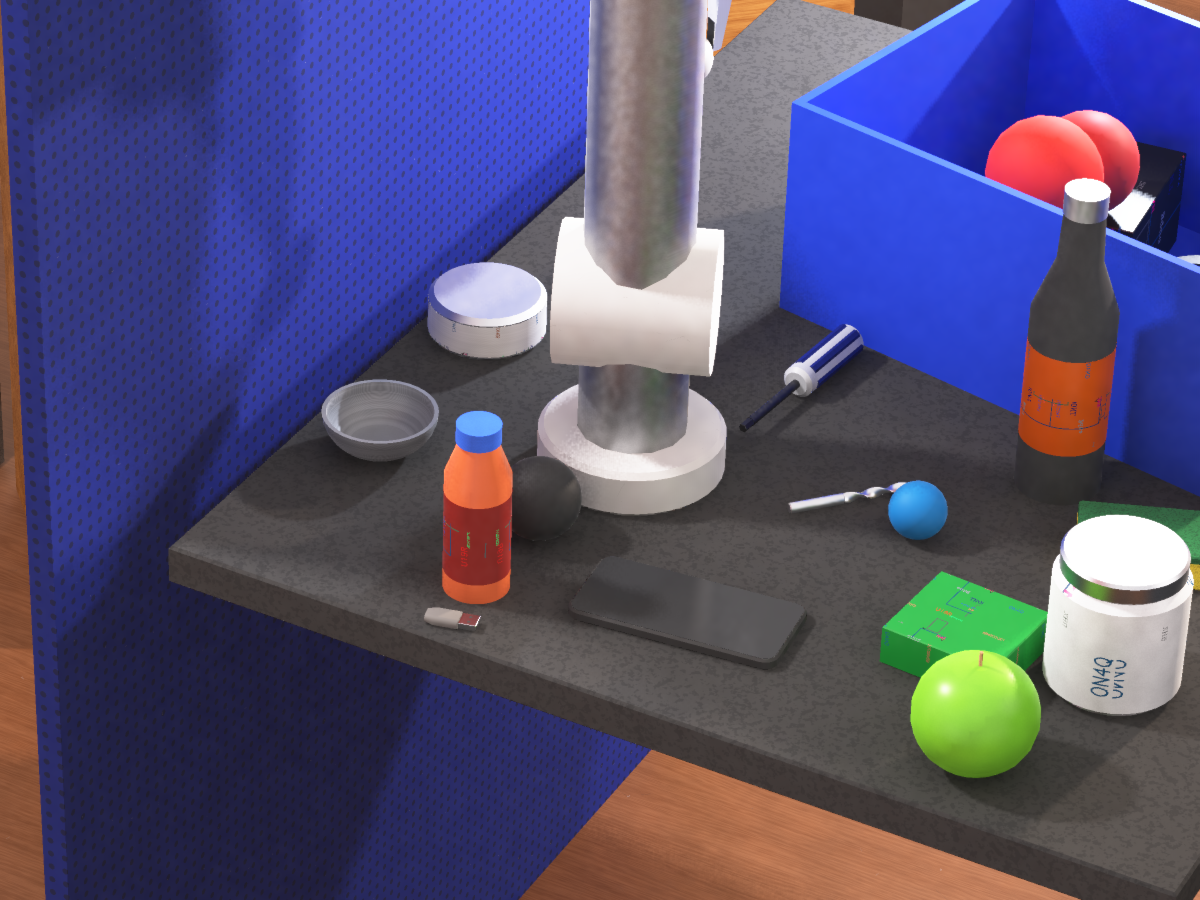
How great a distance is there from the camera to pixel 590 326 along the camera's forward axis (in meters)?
2.947

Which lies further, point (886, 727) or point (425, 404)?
point (425, 404)

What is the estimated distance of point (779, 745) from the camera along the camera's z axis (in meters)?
2.804

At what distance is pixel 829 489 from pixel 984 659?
12.35 inches

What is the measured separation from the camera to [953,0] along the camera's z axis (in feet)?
17.122

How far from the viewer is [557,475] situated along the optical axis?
2955mm

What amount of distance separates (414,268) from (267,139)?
297 millimetres

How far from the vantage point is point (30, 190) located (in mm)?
2854

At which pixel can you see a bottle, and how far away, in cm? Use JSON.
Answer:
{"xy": [1069, 359], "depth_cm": 297.3}

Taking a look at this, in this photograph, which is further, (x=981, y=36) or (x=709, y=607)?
(x=981, y=36)

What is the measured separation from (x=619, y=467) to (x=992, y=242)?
312mm

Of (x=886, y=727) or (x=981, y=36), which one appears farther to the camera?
(x=981, y=36)

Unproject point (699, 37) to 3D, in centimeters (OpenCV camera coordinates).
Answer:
(6.4, -26.4, 285.2)

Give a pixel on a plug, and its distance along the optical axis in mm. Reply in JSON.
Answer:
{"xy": [452, 619], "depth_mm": 2894}

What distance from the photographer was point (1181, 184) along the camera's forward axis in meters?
3.299

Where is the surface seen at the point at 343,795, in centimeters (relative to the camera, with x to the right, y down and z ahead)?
(-20.4, 27.5, 354.6)

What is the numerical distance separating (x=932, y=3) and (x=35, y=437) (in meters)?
2.379

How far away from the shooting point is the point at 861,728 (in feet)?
9.256

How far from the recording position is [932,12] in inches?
203.42
